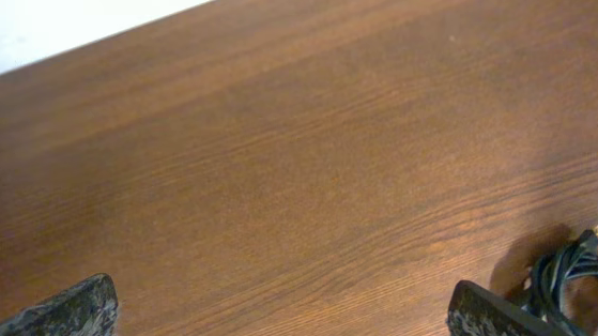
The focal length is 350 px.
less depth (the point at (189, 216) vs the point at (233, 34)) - The point at (189, 216).
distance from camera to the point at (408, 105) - 41.3 cm.
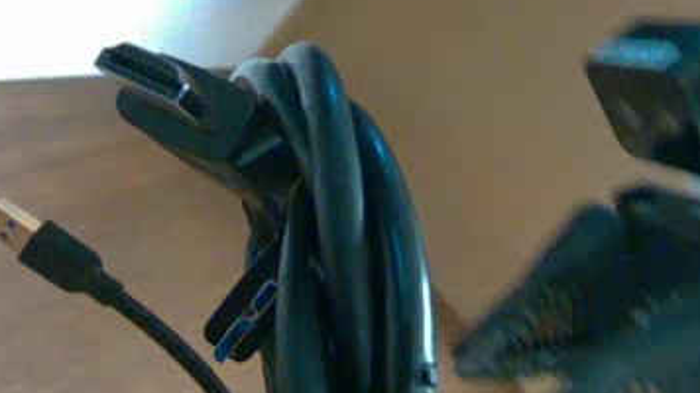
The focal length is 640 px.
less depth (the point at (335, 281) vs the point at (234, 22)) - The point at (335, 281).
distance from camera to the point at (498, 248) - 87.7 cm.
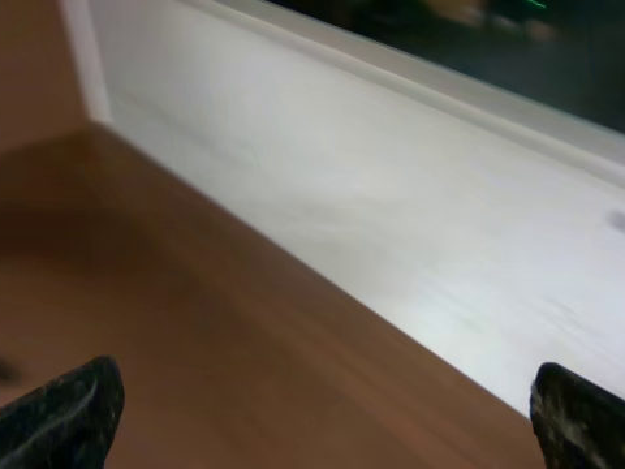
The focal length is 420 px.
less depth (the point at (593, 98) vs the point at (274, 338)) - The point at (593, 98).
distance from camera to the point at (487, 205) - 48.4 cm.
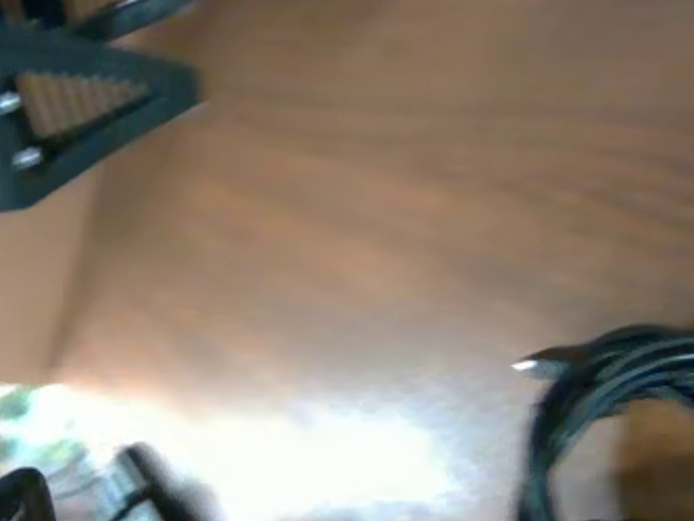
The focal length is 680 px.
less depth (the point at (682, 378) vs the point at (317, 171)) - The point at (682, 378).
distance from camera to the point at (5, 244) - 91.5 cm.
